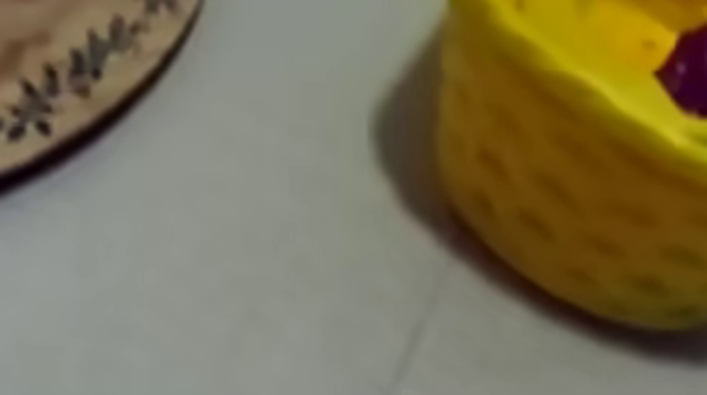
1. What is the range offset of the surface at (x=622, y=3) behind the surface at (x=398, y=245)?
About 117 mm further away.
2. How do the banana at (x=588, y=10) and the surface at (x=25, y=223) compare, which is closer to the camera?
It's the surface at (x=25, y=223).
3. Kindly provide the distance between the banana at (x=588, y=10) and the surface at (x=379, y=342).
It comes to 221 mm.
4. checking depth order, the surface at (x=379, y=342) or the surface at (x=293, y=130) nearer the camera?
The surface at (x=379, y=342) is closer.
5. What is the depth value of the surface at (x=493, y=320)?
I'd say 328 mm.
